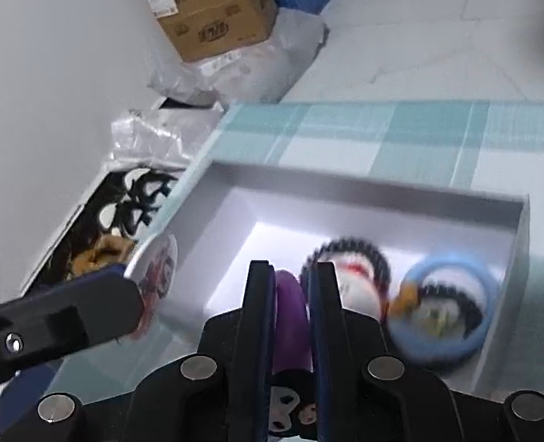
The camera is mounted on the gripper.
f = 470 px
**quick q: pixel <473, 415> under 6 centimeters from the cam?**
No

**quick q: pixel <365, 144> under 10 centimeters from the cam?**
No

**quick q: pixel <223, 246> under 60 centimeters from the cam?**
Yes

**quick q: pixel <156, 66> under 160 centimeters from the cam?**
Yes

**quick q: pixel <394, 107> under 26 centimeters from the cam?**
No

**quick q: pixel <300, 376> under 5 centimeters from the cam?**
No

